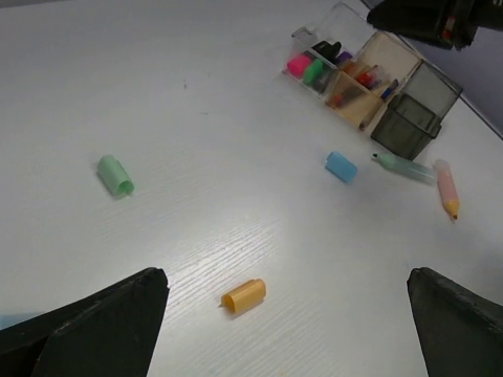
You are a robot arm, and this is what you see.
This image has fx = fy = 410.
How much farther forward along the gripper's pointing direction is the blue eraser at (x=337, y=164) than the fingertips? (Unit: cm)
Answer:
32.5cm
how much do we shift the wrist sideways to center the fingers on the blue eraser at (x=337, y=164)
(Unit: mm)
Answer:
right 53mm
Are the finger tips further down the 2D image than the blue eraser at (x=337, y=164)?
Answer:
yes
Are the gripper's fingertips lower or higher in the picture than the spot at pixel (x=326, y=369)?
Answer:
higher
